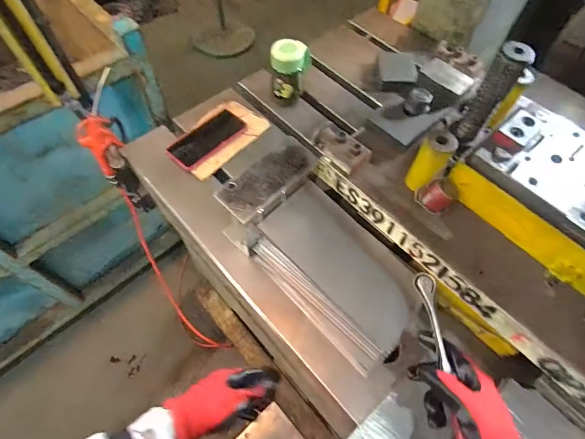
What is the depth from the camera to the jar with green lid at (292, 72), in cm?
75.6
